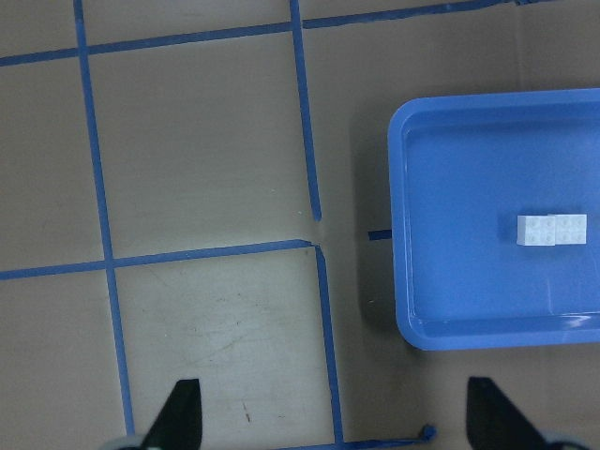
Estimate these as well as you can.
In the photo, the block near (x=536, y=230) is found to the right of the gripper.
For the arm to point straight at the block near (x=536, y=230), its up/down shift in the gripper's own frame is 2.1 cm up.
Projected onto the approach axis, the distance from the fingertips to the block near (x=536, y=230) comes to 30.6 cm.
